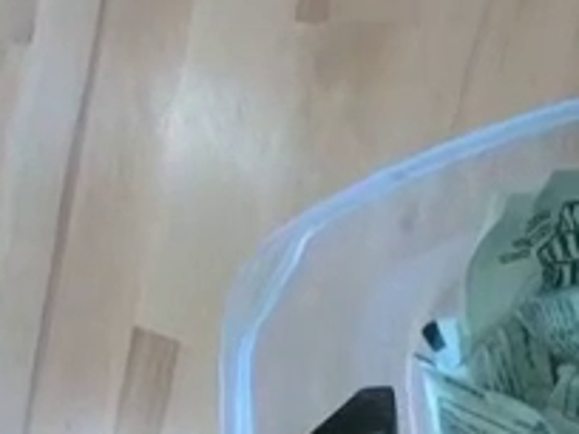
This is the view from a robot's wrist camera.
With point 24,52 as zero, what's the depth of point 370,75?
Something like -11.6 centimetres.
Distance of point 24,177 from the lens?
That's 34.4 centimetres.
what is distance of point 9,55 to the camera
It's roughly 35.9 centimetres from the lens.
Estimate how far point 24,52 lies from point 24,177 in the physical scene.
My estimate is 4.7 centimetres.
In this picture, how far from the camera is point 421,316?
That's 21.6 centimetres.
